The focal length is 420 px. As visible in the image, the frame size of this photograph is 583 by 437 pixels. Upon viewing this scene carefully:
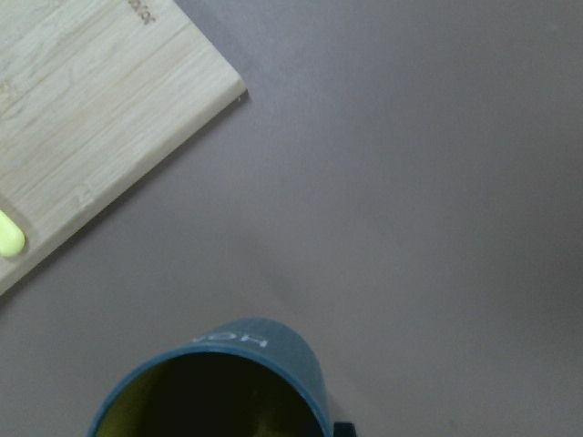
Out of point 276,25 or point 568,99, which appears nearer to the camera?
point 568,99

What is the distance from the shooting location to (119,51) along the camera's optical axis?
321 millimetres

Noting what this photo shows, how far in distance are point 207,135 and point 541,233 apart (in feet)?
0.794

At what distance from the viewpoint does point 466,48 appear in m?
0.301

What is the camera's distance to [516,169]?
0.284 meters

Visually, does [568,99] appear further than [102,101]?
No

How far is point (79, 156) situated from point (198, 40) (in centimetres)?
12.2

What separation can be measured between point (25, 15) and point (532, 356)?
1.480 ft

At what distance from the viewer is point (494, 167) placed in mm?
286

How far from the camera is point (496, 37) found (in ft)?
0.983

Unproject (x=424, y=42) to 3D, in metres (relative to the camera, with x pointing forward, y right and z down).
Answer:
(0.306, 0.096, -0.127)

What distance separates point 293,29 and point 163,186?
0.155 metres

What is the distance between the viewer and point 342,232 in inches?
11.52

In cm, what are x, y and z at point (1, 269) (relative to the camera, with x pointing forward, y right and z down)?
(30.4, -21.1, 3.8)

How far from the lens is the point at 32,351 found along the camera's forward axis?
309mm

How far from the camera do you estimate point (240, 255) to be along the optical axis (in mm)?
300

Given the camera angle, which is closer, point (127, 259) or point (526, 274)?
point (526, 274)

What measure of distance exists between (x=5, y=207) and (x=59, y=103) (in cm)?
8.7

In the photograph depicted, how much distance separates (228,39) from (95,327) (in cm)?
23.8

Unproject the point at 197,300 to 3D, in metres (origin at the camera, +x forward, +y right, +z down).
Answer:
(0.298, -0.068, 0.059)

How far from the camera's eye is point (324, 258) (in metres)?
0.291
